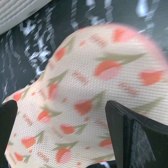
In which lateral direction, left or right, does the bag at (103, 84) sit relative to the gripper? Answer in a sentence.

The lateral correction needed for the bag at (103, 84) is to the right.

How far back from the lens is the bag at (103, 84)? No need to be exact. Answer in a sentence.

Judging by eye, the bag at (103, 84) is 17 cm from the camera.

